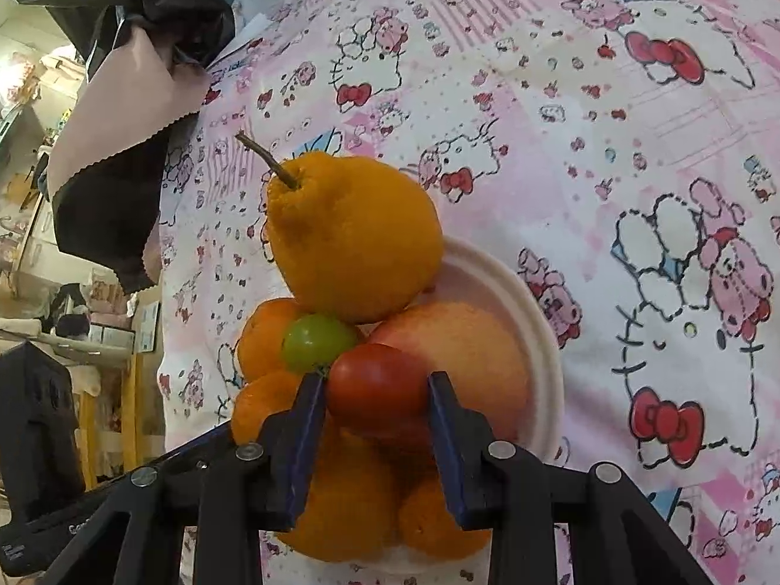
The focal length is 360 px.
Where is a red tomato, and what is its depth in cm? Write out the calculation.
Position in the image: (378, 391)
Endpoints: (374, 433), (381, 344)
Apparent size = sqrt((381 - 374)^2 + (433 - 344)^2) = 89 px
Physical size ≈ 3.1 cm
Distance from the camera = focal length * physical size / apparent size = 360 * 3.1 / 89 = 12.5 cm
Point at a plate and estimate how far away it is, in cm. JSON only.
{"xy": [541, 346], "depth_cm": 15.2}
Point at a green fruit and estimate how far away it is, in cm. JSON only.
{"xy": [316, 342], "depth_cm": 15.4}
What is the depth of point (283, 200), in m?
0.131
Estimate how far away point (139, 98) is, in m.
0.390
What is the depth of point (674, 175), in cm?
13.5
